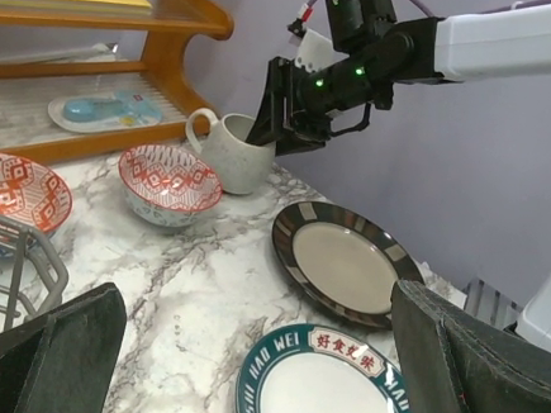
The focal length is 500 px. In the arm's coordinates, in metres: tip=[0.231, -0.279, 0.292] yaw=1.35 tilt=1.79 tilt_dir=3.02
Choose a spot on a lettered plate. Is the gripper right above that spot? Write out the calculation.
Lettered plate: at (322, 411)
Where the gripper would land: below the image
Gap right in the image ≈ 0.164 m
Gap up in the image ≈ 0.164 m
Image right, in the arm's axes = (cos(yaw), sin(yaw)) = (cos(1.35), sin(1.35)) = (0.219, 0.976)
Image up, in the arm's axes = (-sin(yaw), cos(yaw)) = (-0.976, 0.219)
Move = gap right × image right + gap up × image up = 0.164 × (0.219, 0.976) + 0.164 × (-0.976, 0.219) = (-0.124, 0.196) m
Target = tip + move = (0.231, -0.279) + (-0.124, 0.196) = (0.107, -0.083) m
Length of the move = √((-0.124)² + 0.196²) = 0.232 m
Lined up (within 0.02 m)? 0.232 ≥ 0.02, so no
